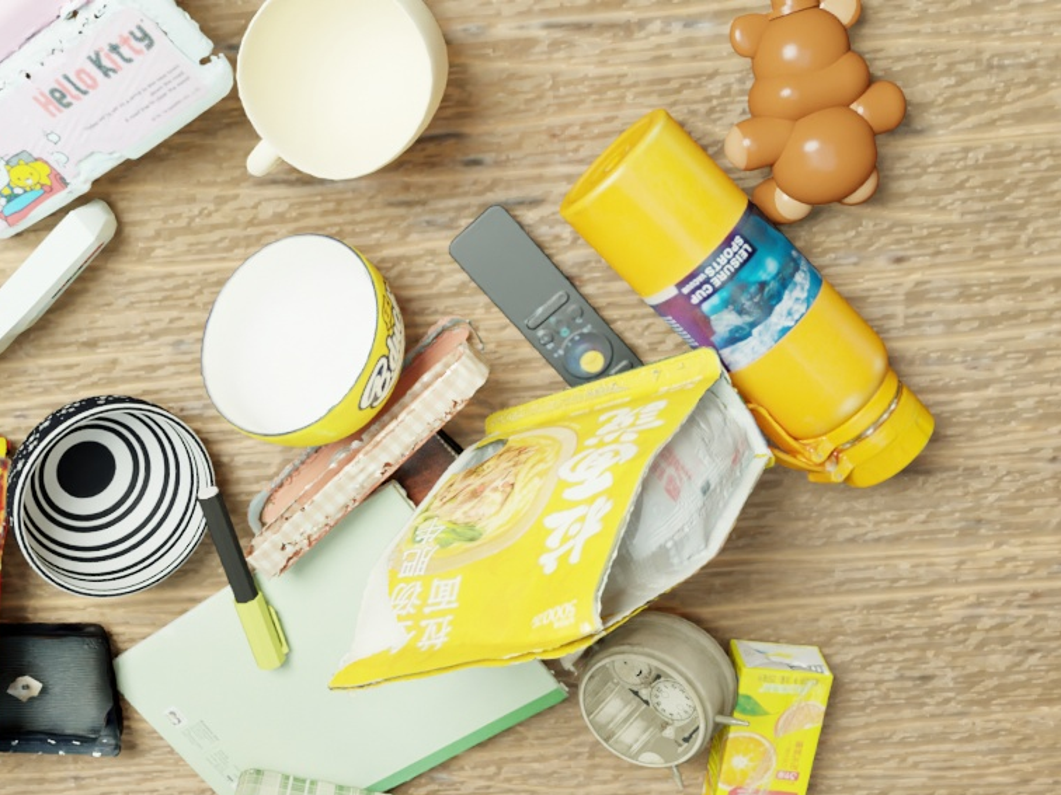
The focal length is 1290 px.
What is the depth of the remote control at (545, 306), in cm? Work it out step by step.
Edge pixels: (472, 221), (610, 375)
Real span across the line of sight ≈ 11.9 cm
Span in the image = √((610 − 472)² + (375 − 221)²) = 207 px
Distance = focal length × real span ÷ span in the image = 1290 × 11.9 ÷ 207 = 74.2 cm
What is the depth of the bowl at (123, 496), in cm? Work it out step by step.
Edge pixels: (7, 479), (215, 479)
Real span across the line of sight ≈ 12.4 cm
Span in the image = 215 − 7 = 208 px
Distance = focal length × real span ÷ span in the image = 1290 × 12.4 ÷ 208 = 76.9 cm
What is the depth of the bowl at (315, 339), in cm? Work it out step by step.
Edge pixels: (307, 233), (307, 446)
Real span across the line of sight ≈ 12.0 cm
Span in the image = 446 − 233 = 213 px
Distance = focal length × real span ÷ span in the image = 1290 × 12.0 ÷ 213 = 72.7 cm
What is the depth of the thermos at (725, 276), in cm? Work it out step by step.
Edge pixels: (608, 148), (896, 473)
Real span across the line of sight ≈ 23.9 cm
Span in the image = √((896 − 608)² + (473 − 148)²) = 434 px
Distance = focal length × real span ÷ span in the image = 1290 × 23.9 ÷ 434 = 71.0 cm
